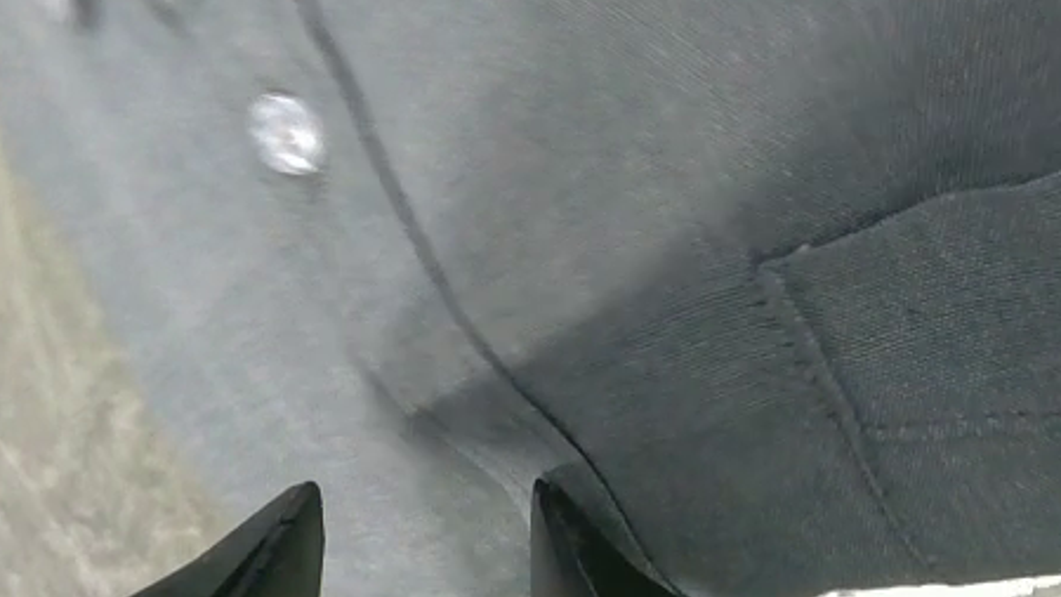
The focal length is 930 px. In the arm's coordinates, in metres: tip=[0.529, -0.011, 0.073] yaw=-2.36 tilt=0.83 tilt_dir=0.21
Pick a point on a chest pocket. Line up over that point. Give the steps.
Chest pocket: pixel (967, 364)
Where the gripper would land: (463, 485)
Gap right in the image: about 0.071 m
Gap up in the image: about 0.046 m
Image right, in the arm's axes = (cos(yaw), sin(yaw)) = (cos(-2.36), sin(-2.36)) = (-0.710, -0.704)
Image up, in the arm's axes = (-sin(yaw), cos(yaw)) = (0.704, -0.710)
Move = gap right * image right + gap up * image up = 0.071 * (-0.710, -0.704) + 0.046 * (0.704, -0.710) = (-0.018, -0.083) m
Target = tip + move = (0.529, -0.011) + (-0.018, -0.083) = (0.511, -0.094) m
Distance to move = sqrt((-0.018)^2 + (-0.083)^2) = 0.085 m
Lined up already (within 0.02 m)? 0.085 >= 0.02, so no
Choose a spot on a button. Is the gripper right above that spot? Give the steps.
Button: pixel (286, 133)
Where the gripper would land: (463, 485)
Gap right in the image: about -0.024 m
Gap up in the image: about 0.056 m
Image right, in the arm's axes = (cos(yaw), sin(yaw)) = (cos(-2.36), sin(-2.36)) = (-0.710, -0.704)
Image up, in the arm's axes = (-sin(yaw), cos(yaw)) = (0.704, -0.710)
Move = gap right * image right + gap up * image up = -0.024 * (-0.710, -0.704) + 0.056 * (0.704, -0.710) = (0.056, -0.023) m
Target = tip + move = (0.529, -0.011) + (0.056, -0.023) = (0.585, -0.034) m
Distance to move = sqrt(0.056^2 + (-0.023)^2) = 0.061 m
Lined up (within 0.02 m)? 0.061 >= 0.02, so no
